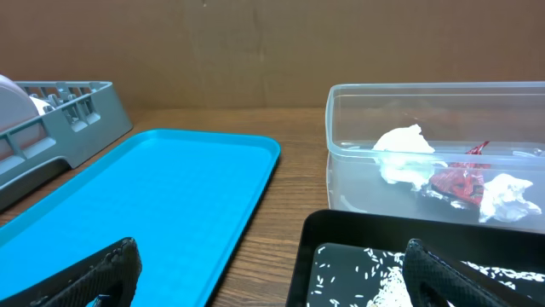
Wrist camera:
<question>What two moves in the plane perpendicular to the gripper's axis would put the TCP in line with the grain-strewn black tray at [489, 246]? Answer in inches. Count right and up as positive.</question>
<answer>[8.1, -4.6]</answer>
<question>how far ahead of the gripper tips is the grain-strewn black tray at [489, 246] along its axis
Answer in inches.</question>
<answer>5.0</answer>
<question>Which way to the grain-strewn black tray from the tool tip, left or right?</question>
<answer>right</answer>
